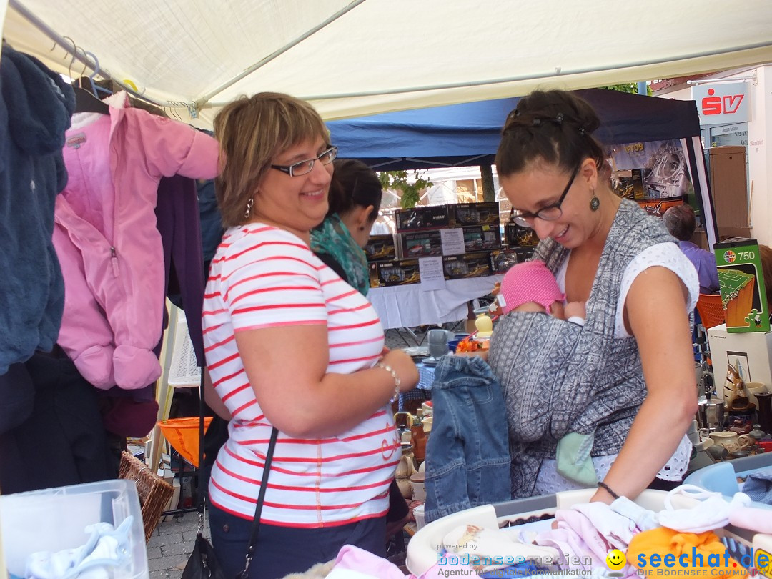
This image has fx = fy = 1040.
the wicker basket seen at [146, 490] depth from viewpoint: 363 cm
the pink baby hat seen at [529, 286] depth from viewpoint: 214 cm
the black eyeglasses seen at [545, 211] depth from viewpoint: 210 cm
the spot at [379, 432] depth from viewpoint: 205 cm
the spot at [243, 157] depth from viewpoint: 208 cm
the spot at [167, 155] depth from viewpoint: 223 cm
